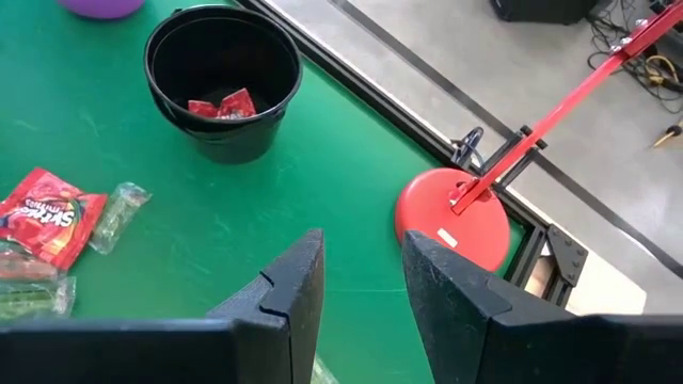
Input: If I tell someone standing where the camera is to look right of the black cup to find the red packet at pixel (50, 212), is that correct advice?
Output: no
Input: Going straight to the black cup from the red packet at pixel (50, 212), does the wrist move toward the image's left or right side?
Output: right
